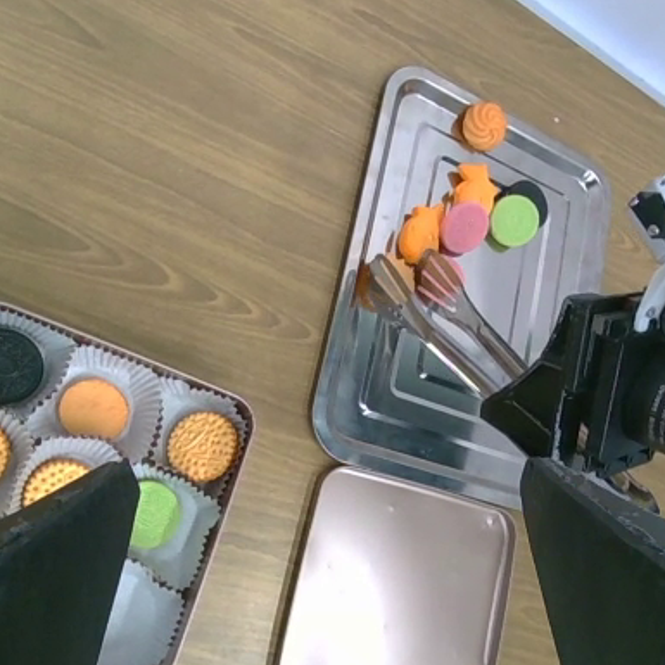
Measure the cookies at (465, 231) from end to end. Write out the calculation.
Physical size ≈ 4.3 cm
Opposite edges: (465, 201), (465, 253)
Size in pixels = 253 - 201 = 52 px
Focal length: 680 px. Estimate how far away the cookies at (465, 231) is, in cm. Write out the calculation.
Depth = focal length × physical size / size in pixels = 680 × 4.3 / 52 = 56.2 cm
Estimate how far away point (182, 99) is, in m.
0.498
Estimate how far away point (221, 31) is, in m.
0.517
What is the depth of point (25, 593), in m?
0.098
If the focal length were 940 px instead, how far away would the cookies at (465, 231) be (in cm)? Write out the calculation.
Depth = focal length × physical size / size in pixels = 940 × 4.3 / 52 = 77.7 cm
